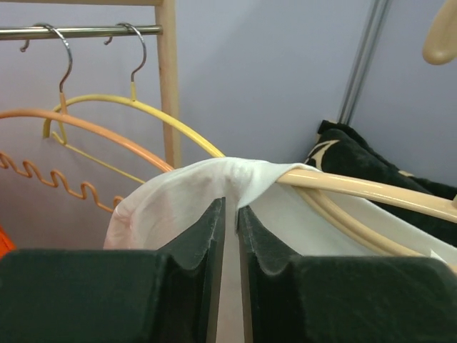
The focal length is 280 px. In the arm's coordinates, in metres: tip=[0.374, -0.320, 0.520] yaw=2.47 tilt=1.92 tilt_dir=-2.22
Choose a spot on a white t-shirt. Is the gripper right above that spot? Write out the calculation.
White t-shirt: pixel (166, 205)
Spot straight below the gripper: (231, 208)
Error right in the image ≈ -0.040 m
Error up in the image ≈ 0.020 m
Image right, in the arm's axes = (cos(yaw), sin(yaw)) = (cos(2.47), sin(2.47)) = (-0.783, 0.622)
Image up, in the arm's axes = (-sin(yaw), cos(yaw)) = (-0.622, -0.783)
Move = error right · image right + error up · image up = -0.040 · (-0.783, 0.622) + 0.020 · (-0.622, -0.783) = (0.019, -0.041) m
Goal = tip + move = (0.374, -0.320) + (0.019, -0.041) = (0.393, -0.361) m
Distance to move = √(0.019² + (-0.041)²) = 0.045 m
Lined up (within 0.02 m)? 0.045 ≥ 0.02, so no
